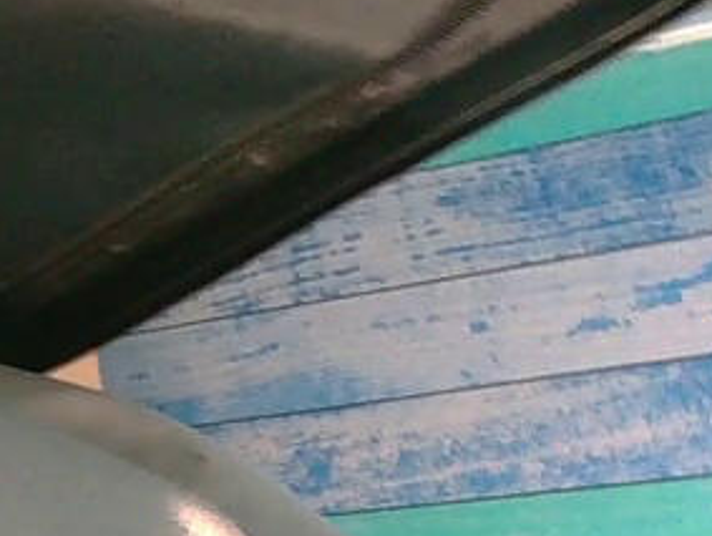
**Give me the depth of pixel x=484, y=499.
1. 73.2 centimeters
2. 343.7 centimeters
3. 158.6 centimeters**
1

**depth from camera for pixel x=567, y=124
1. 19.9 centimeters
2. 10.3 centimeters
3. 73.6 centimeters
4. 38.2 centimeters**
3

**Please report the distance between the lens and pixel x=710, y=449.
1. 71.0 centimeters
2. 33.9 centimeters**
1

